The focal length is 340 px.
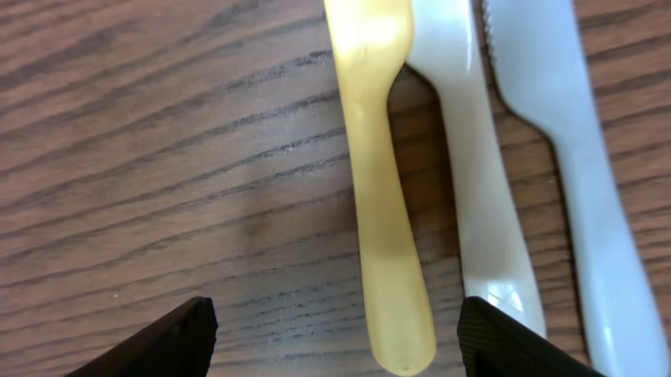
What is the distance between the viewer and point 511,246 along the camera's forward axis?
109mm

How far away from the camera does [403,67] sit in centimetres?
10.0

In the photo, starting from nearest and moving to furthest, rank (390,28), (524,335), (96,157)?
(524,335) < (390,28) < (96,157)

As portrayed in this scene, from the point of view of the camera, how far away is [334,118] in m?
0.10

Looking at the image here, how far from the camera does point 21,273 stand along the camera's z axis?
0.417ft

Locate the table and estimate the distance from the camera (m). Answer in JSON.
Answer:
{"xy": [158, 157], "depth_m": 0.112}

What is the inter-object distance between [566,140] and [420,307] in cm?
6.8

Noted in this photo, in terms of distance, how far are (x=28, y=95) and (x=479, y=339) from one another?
15.3 cm

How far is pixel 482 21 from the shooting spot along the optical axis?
0.312 feet

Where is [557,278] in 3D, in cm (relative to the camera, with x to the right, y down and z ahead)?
(7.5, 3.0, 11.2)

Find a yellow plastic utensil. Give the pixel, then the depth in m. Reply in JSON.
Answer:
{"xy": [383, 211], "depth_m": 0.107}

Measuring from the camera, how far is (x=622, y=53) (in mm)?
94

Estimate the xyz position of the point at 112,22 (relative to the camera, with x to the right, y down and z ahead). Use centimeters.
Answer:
(-6.7, -5.0, 10.2)

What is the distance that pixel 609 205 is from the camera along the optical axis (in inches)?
4.03

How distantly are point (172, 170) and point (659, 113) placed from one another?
14.9 cm

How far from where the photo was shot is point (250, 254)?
118 millimetres

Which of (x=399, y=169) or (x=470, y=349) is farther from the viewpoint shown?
(x=399, y=169)

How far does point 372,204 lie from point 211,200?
54mm
